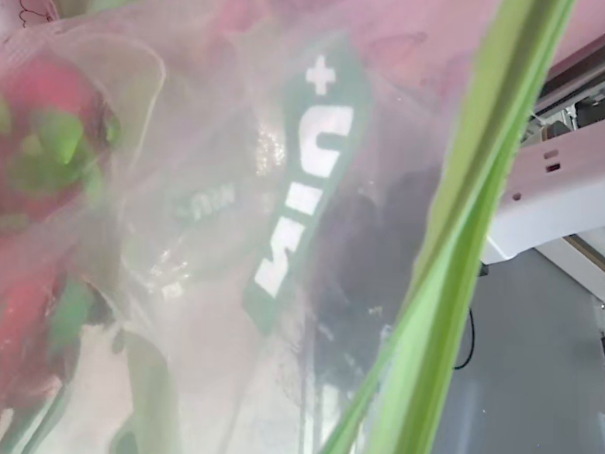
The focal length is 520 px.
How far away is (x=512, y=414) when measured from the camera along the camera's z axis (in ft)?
2.106

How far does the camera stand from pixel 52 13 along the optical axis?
42.5cm

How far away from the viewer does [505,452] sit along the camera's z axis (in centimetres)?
60.9

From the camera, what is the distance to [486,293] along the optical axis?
694 mm

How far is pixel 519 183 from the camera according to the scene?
15.60 inches

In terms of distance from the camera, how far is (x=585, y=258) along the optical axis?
2.577 ft

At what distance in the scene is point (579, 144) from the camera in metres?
0.382

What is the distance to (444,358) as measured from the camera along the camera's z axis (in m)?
0.087

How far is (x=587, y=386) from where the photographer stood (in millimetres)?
766
